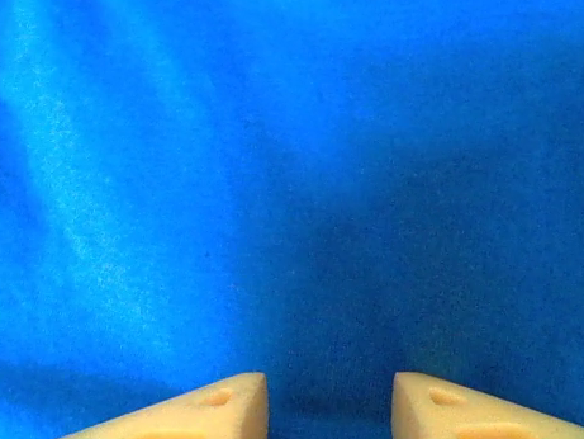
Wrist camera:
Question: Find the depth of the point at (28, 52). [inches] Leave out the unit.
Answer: 4.8

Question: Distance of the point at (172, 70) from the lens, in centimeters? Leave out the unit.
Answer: 11.3

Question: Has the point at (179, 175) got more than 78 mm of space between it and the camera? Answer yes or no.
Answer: yes

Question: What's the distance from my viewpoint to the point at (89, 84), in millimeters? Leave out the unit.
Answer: 118

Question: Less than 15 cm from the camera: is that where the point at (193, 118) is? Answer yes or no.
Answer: yes

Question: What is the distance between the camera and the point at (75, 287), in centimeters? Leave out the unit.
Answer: 11.3

